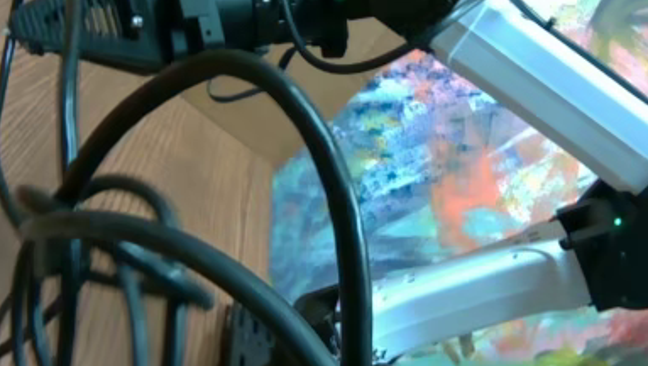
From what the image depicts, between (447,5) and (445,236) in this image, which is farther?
(445,236)

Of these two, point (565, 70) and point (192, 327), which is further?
point (192, 327)

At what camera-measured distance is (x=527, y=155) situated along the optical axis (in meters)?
1.041

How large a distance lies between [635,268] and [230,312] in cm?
42.2

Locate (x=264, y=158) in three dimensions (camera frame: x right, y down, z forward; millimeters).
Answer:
(-105, -44, 1011)

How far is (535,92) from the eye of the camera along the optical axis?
368 millimetres

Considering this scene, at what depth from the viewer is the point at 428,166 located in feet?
3.452

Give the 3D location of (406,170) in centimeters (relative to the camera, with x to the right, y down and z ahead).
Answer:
(16.1, -2.4, 105.6)

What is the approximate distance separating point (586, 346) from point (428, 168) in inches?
27.22

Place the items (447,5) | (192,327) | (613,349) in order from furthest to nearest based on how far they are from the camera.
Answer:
(613,349) > (192,327) > (447,5)

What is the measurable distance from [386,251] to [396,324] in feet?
2.383

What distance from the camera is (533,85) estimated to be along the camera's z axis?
367 mm

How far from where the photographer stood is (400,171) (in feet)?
3.471

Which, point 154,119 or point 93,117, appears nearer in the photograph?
point 93,117

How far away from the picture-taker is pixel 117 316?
0.527 m

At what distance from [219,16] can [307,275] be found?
2.906 ft

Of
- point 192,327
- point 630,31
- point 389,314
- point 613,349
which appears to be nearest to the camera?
point 389,314

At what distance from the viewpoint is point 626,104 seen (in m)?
0.359

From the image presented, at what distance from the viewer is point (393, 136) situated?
3.346ft

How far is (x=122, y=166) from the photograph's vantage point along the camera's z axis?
69.5cm

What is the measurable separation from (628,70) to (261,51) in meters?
0.847

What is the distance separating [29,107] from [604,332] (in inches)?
51.53

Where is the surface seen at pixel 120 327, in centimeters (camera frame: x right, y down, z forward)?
(-18.7, 13.5, 52.1)
